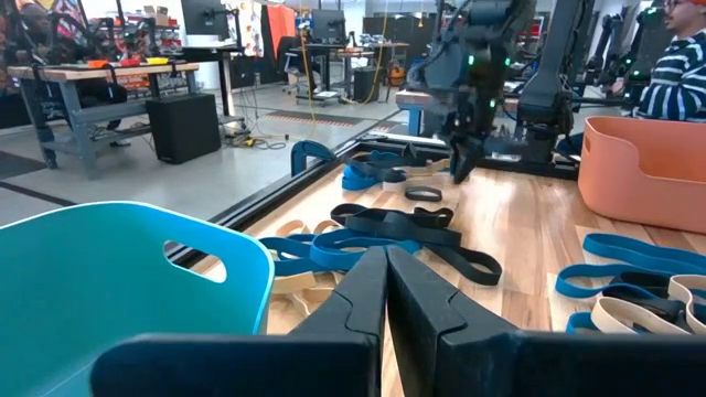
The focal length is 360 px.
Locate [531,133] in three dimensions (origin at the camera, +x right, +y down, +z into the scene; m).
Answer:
(0.337, -0.129, 0.681)

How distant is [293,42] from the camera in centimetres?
529.6

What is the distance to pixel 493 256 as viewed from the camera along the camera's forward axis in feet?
1.393

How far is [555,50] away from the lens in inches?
23.96

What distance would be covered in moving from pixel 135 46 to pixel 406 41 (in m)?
3.812

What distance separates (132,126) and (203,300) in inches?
174.58

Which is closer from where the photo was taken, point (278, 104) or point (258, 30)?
point (258, 30)

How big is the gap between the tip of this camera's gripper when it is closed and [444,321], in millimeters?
48

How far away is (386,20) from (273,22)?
1.696m

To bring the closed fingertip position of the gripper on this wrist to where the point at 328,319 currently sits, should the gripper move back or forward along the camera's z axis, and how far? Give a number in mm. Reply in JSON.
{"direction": "back", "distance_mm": 47}

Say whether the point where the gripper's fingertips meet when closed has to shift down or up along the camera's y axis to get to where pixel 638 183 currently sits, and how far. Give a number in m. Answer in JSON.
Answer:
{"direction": "up", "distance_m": 0.043}

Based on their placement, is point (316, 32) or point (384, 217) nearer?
point (384, 217)

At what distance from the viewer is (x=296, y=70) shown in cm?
552.0

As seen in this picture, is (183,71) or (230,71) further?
(230,71)

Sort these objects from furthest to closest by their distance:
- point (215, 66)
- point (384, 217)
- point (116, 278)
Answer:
point (215, 66), point (384, 217), point (116, 278)

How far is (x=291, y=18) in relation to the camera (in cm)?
524.1

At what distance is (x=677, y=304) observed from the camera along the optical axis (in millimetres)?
312

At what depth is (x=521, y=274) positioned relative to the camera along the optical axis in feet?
1.285

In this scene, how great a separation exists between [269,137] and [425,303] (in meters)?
4.589

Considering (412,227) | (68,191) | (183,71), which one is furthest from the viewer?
(183,71)

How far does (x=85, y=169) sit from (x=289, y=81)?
332.5 cm

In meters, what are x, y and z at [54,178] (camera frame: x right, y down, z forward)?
(-2.686, -0.209, 3.158)

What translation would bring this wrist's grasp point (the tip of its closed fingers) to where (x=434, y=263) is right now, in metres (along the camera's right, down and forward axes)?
(0.080, 0.051, 0.297)

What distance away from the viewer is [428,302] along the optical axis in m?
0.070

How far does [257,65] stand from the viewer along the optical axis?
207.76 inches

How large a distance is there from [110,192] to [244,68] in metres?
3.006

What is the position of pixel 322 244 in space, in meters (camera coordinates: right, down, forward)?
(-0.035, 0.046, 0.383)
